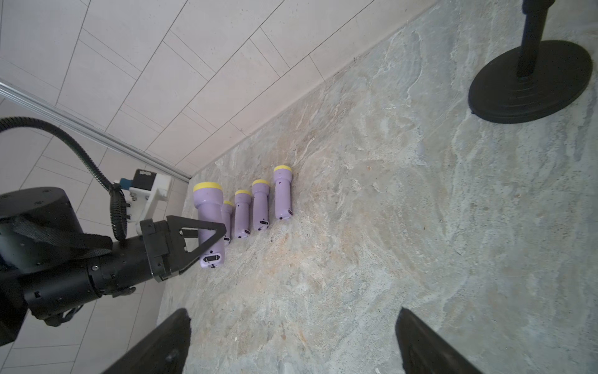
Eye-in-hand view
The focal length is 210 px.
What planar nudge makes the fingers point straight at the black stand at column 534, row 79? (Unit: meters) Format: JSON Positive means right and up.
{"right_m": 0.325, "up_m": 0.095}

How deep is the black stand at column 534, row 79 relative to the fingertips, in the gripper's pointing direction? (Unit: meters) Format: JSON
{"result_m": 0.258}

whats the distance gripper tips -> the lilac plastic flashlight at column 283, row 175
(Unit: meters) Format: JSON
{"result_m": 0.430}

